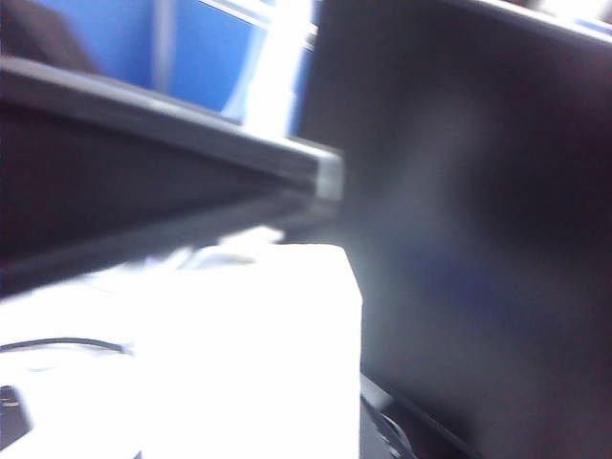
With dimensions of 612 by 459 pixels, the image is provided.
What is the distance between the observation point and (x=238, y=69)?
61.6cm

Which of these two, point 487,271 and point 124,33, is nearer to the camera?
point 487,271

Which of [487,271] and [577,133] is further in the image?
[487,271]

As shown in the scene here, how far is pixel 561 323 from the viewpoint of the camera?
0.316m

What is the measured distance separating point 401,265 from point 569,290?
0.129m

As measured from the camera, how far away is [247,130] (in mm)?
75

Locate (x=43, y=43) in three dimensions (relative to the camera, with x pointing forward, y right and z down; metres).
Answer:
(0.096, -0.059, -0.041)

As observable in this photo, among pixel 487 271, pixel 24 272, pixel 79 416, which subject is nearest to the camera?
pixel 24 272

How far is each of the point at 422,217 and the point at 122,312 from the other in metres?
0.474

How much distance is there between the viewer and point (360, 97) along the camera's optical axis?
0.346 meters

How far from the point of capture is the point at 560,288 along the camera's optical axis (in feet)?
1.007

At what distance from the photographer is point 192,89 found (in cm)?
69.1

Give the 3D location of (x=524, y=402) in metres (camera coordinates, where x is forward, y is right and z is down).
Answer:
(0.360, 0.176, 0.143)

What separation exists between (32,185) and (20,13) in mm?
49

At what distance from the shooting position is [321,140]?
0.386m

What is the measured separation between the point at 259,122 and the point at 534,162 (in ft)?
0.855

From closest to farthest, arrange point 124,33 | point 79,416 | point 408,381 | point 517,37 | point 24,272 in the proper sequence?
point 24,272 < point 517,37 < point 408,381 < point 79,416 < point 124,33

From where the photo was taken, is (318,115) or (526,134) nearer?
(526,134)

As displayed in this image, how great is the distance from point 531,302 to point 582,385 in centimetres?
7.3

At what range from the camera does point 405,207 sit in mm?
359

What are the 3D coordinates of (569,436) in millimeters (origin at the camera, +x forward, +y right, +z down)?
(347, 206, 166)

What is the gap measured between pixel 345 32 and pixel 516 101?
137 millimetres

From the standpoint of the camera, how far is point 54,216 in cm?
7.4
